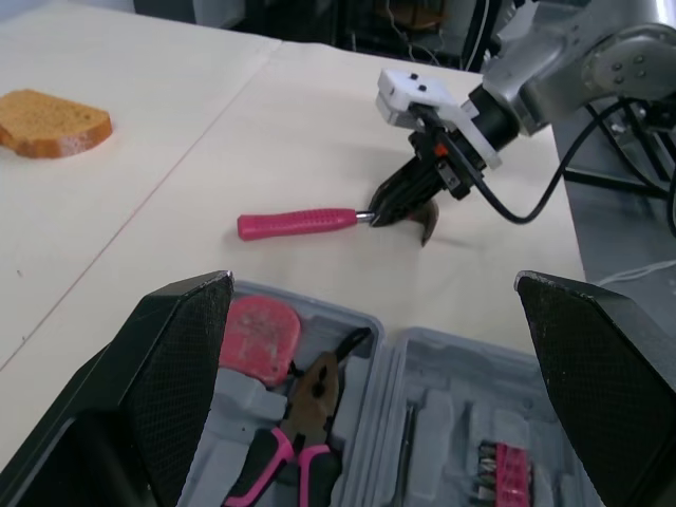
3D distance between pixel (606, 24) and pixel (42, 255): 437 millimetres
depth of pixel (382, 341): 273 millimetres
camera-to-pixel (223, 315) distance: 94 millimetres
measured depth of pixel (265, 41): 640 millimetres
pixel (42, 255) vs pixel (179, 411) farther: pixel (42, 255)
distance camera to pixel (195, 247): 339 millimetres
pixel (606, 24) distance from viewpoint: 262 millimetres
